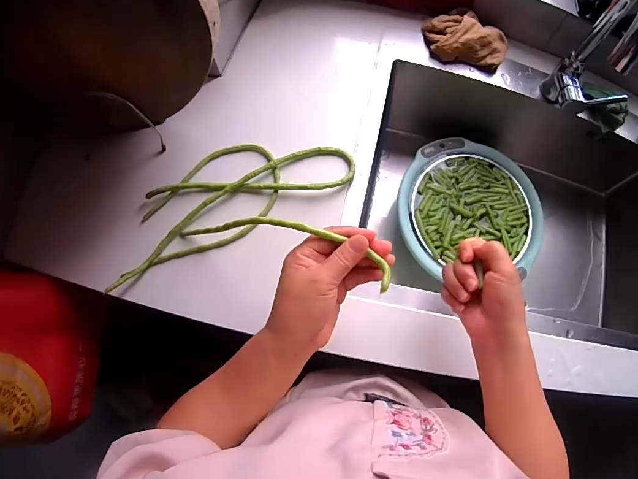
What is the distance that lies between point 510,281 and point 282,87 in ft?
1.348

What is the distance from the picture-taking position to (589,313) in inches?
23.78

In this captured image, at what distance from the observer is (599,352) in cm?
40.6

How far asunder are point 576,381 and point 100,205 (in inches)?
28.35

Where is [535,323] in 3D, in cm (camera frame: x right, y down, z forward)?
(27.7, 10.4, 41.9)

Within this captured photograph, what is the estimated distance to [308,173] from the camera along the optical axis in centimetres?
47.9

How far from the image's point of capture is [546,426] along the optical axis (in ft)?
0.961

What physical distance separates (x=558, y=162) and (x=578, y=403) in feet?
2.024

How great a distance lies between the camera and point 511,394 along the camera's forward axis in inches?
11.80

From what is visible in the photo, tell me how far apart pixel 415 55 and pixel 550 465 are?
0.598 metres

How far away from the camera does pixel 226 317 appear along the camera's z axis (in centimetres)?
47.5

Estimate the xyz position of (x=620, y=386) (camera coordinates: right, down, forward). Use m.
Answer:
(0.447, 0.209, 0.393)

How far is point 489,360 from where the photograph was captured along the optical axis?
1.054ft

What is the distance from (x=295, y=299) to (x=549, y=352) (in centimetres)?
34.2

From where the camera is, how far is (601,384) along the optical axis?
1.301 feet

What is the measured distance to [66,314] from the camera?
1.582 ft

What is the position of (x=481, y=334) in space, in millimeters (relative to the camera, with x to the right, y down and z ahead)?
(156, 89, 329)

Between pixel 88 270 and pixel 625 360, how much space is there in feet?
2.627
